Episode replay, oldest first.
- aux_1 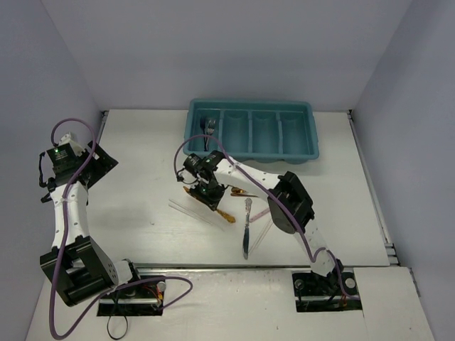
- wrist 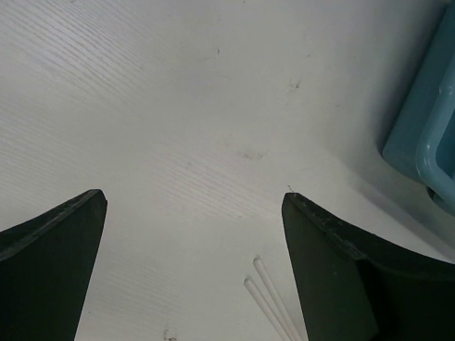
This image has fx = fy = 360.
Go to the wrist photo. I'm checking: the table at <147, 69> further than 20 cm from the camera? yep
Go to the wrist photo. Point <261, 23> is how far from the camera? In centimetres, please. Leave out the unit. 34.2
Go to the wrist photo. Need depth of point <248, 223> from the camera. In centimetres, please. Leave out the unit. 36.2
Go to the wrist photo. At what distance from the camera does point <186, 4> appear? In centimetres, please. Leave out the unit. 30.3
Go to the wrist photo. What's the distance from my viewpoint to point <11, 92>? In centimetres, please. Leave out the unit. 24.8
